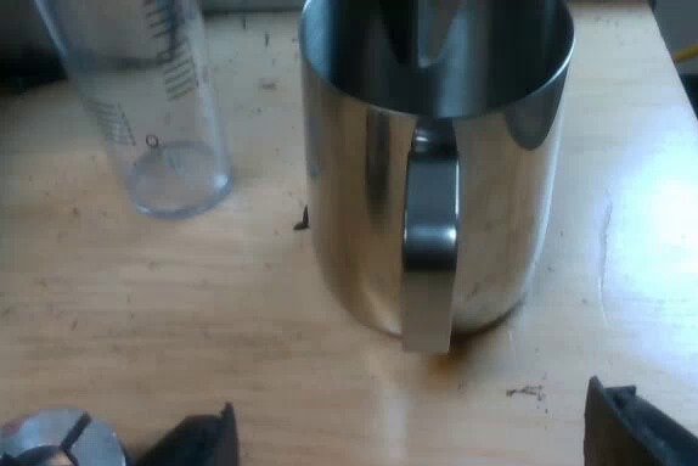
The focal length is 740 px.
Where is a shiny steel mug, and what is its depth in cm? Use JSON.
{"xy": [433, 96], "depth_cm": 25.1}
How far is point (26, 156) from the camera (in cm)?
30.2
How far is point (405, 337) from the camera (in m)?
0.190
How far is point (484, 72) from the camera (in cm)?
24.1
